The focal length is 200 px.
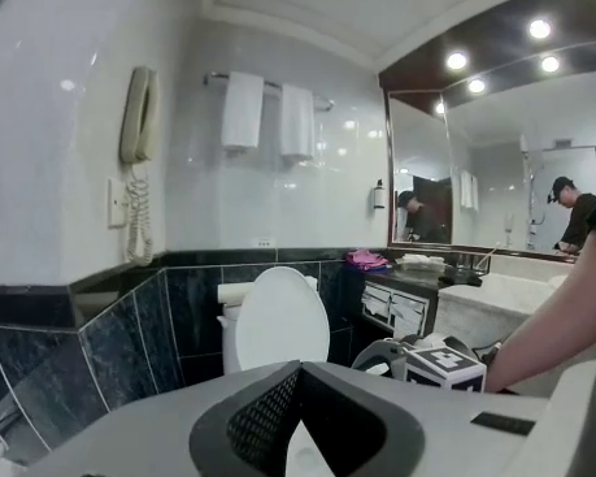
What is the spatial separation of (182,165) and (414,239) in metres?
1.272

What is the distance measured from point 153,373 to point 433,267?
120.2cm

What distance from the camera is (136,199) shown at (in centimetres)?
34.5

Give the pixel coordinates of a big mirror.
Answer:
(497, 180)

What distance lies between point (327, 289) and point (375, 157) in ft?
2.680

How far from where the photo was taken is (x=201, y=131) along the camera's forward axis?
732 millimetres

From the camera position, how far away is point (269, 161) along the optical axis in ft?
2.792

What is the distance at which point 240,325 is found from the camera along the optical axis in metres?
0.584

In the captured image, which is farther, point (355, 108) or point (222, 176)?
point (355, 108)

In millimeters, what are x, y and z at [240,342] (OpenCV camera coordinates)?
(-189, 336, 572)

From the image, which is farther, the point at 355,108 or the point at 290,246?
the point at 355,108

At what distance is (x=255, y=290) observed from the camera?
2.076 feet

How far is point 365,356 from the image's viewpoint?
26.3 cm

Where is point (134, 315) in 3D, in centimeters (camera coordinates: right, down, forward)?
(-38.4, 16.7, 35.9)

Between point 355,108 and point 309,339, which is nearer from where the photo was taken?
point 309,339

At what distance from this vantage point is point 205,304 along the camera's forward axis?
2.470 feet

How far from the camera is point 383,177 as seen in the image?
112.6cm

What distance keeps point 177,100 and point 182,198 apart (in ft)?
1.418
